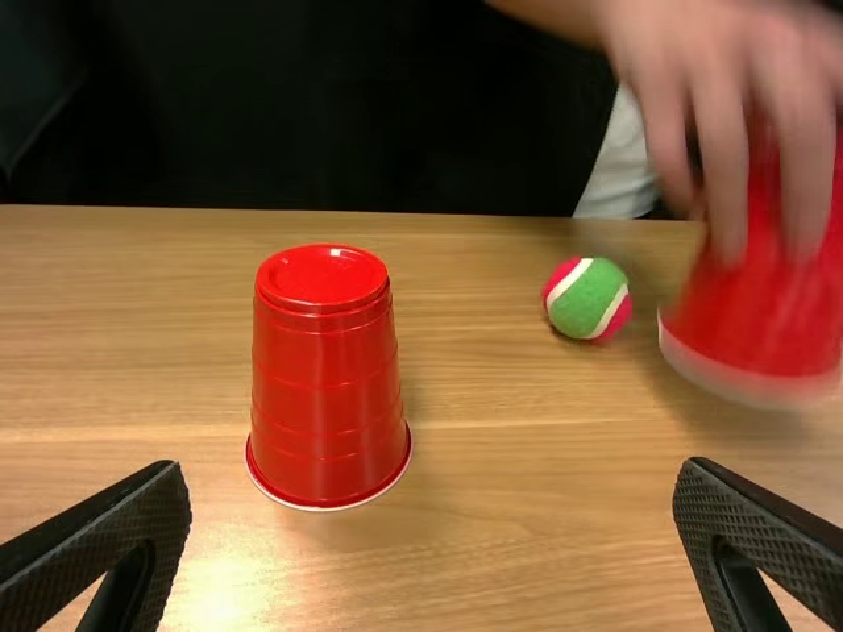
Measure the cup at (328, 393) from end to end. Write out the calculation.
Real size ≈ 13.5 cm
Edge pixels: (328, 245), (328, 510)
Size in the image = 510 − 245 = 265 px
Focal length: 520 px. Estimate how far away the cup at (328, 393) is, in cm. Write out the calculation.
Depth = focal length × real size / size in the image = 520 × 13.5 / 265 = 26.5 cm
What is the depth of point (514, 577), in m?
0.239
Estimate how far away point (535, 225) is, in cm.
61.1
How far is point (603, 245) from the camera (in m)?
0.576
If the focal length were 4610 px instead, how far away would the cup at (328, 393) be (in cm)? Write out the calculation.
Depth = focal length × real size / size in the image = 4610 × 13.5 / 265 = 234.8 cm
